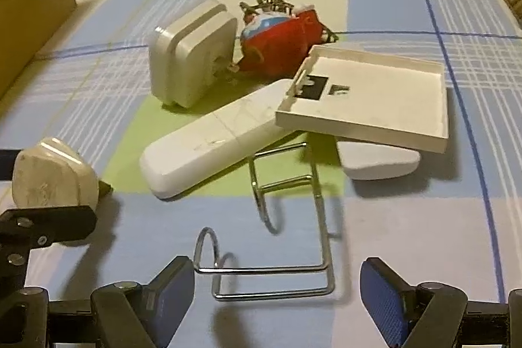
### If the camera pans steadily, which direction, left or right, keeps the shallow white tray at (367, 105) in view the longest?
right

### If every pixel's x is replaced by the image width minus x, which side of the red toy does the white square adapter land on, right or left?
right

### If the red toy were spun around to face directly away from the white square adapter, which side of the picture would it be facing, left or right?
right

